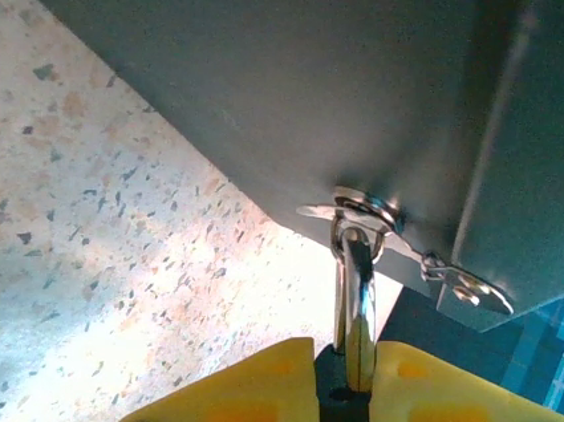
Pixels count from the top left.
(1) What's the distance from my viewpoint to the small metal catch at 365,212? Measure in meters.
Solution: The small metal catch at 365,212 sits about 0.079 m away.
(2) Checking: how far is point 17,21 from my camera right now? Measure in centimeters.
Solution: 6.7 cm from the camera.
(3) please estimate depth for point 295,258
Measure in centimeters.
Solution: 21.0 cm or so.
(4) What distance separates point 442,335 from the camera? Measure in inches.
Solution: Depth: 28.1 in.
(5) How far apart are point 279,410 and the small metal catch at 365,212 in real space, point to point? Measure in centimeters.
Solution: Best guess: 3.0 cm.
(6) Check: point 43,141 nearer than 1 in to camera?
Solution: no
